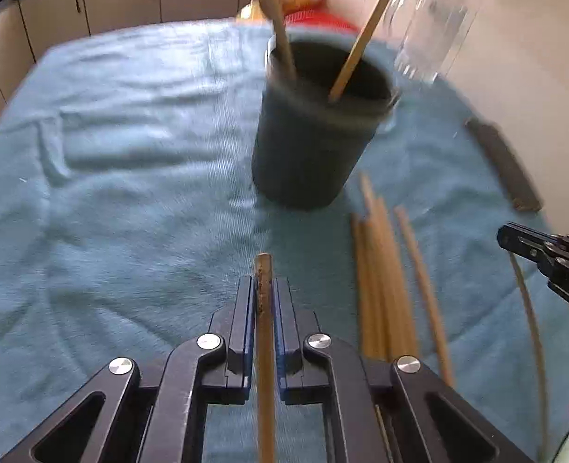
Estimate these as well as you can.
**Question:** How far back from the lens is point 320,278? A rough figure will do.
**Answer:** about 0.19 m

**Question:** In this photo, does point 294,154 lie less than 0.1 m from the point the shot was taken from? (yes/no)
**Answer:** no

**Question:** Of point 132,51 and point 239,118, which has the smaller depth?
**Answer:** point 239,118

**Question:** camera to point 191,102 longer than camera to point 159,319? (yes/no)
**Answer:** yes

